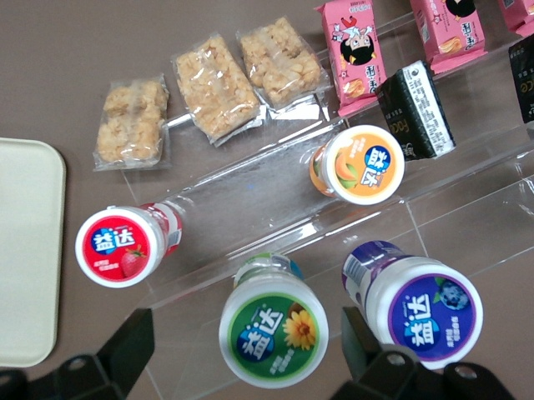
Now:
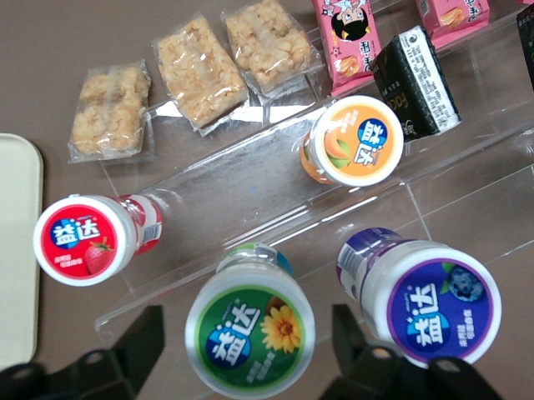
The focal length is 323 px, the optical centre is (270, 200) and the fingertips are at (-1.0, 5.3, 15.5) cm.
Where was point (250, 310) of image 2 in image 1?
[274, 313]
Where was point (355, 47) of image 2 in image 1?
[361, 70]
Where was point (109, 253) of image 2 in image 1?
[142, 259]
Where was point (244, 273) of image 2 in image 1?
[269, 282]
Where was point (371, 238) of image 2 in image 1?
[374, 251]
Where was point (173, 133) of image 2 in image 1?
[189, 144]
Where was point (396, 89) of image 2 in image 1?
[399, 115]
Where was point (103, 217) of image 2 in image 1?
[138, 227]
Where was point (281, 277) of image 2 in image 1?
[301, 286]
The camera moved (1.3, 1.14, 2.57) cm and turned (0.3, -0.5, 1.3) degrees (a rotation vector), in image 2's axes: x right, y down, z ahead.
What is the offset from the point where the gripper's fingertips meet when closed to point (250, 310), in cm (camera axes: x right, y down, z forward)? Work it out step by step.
Same point in image 1: (274, 313)
Lens distortion: small
Corrected for the turn = (274, 313) rotated by (-0.3, 0.5, -1.3) degrees = (279, 315)
Parallax in x = 279 - 250 = 29 px
Pixels from centre = 279 - 270 = 9 px
Depth = (focal length * move right - pixels from centre * move ahead) / parallax = (323 * 1.3 - 9 * 2.57) / 29 = (419.9 - 23.13) / 29 = 396.77 / 29 = 13.7 cm
Right of the camera = (x - centre x) * depth / focal length = (250 - 270) * 13.7 / 323 = -0.8 cm
Down from the camera = (y - centre y) * depth / focal length = (310 - 200) * 13.7 / 323 = 4.7 cm
From the fingertips = (right, down, depth) - fingertips = (-0.8, 4.7, 13.7) - (-1.0, 5.3, 15.5) = (0.2, -0.6, -1.8) cm
Between the fingers? yes
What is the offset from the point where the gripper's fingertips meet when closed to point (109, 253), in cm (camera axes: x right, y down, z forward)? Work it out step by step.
Same point in image 1: (142, 259)
Lens distortion: small
Corrected for the turn = (142, 259) rotated by (-0.3, 0.5, -1.3) degrees = (147, 263)
Parallax in x = 147 - 109 = 38 px
Pixels from centre = 147 - 270 = -123 px
Depth = (focal length * move right - pixels from centre * move ahead) / parallax = (323 * 1.3 - (-123) * 2.57) / 38 = (419.9 - (-316.11)) / 38 = 736.01 / 38 = 19.4 cm
Right of the camera = (x - centre x) * depth / focal length = (109 - 270) * 19.4 / 323 = -9.7 cm
Down from the camera = (y - centre y) * depth / focal length = (253 - 200) * 19.4 / 323 = 3.2 cm
From the fingertips = (right, down, depth) - fingertips = (-9.7, 3.2, 19.4) - (-1.0, 5.3, 15.5) = (-8.7, -2.1, 3.9) cm
Between the fingers? no
